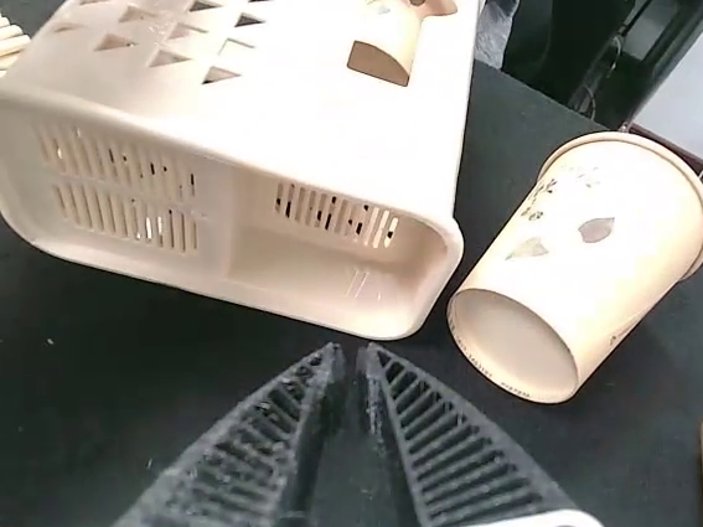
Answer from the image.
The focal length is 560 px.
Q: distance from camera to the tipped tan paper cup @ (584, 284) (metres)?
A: About 0.187m from the camera.
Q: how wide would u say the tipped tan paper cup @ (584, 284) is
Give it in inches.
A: The tipped tan paper cup @ (584, 284): about 2.4in.
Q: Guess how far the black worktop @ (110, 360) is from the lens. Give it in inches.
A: Depth: 7.3in.
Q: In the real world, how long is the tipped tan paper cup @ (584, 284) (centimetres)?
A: It's 10.7cm long.
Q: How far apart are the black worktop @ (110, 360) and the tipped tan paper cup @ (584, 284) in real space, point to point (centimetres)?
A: Approximately 15.8cm.
